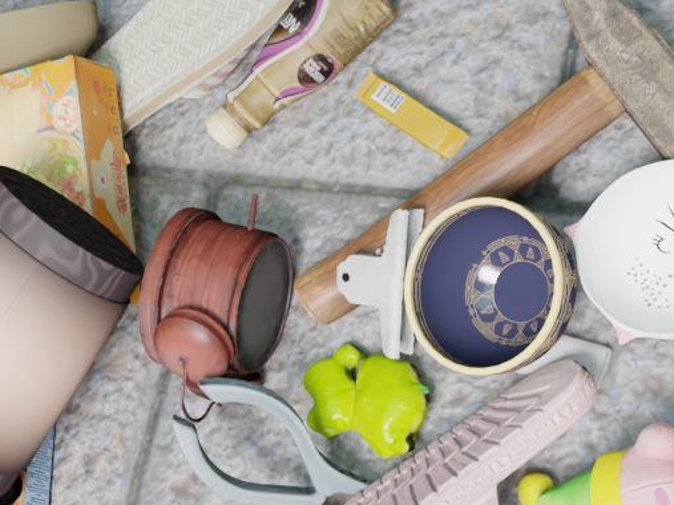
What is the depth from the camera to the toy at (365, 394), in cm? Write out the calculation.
Edges: (304, 375), (425, 419)
Actual span across the line of sight ≈ 8.9 cm
Span in the image = √((425 − 304)² + (419 − 375)²) = 129 px
Focal length ≈ 1220 px
Distance from the camera = focal length × actual span / span in the image = 1220 × 8.9 / 129 = 84.2 cm
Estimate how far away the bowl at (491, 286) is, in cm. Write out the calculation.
Edges: (488, 197), (488, 374)
Actual span across the line of sight ≈ 11.4 cm
Span in the image = 374 − 197 = 177 px
Distance from the camera = focal length × actual span / span in the image = 1220 × 11.4 / 177 = 78.6 cm
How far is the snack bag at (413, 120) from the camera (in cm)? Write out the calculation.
Edges: (361, 83), (459, 149)
Actual span across the line of sight ≈ 8.7 cm
Span in the image = √((459 − 361)² + (149 − 83)²) = 118 px
Distance from the camera = focal length × actual span / span in the image = 1220 × 8.7 / 118 = 89.9 cm
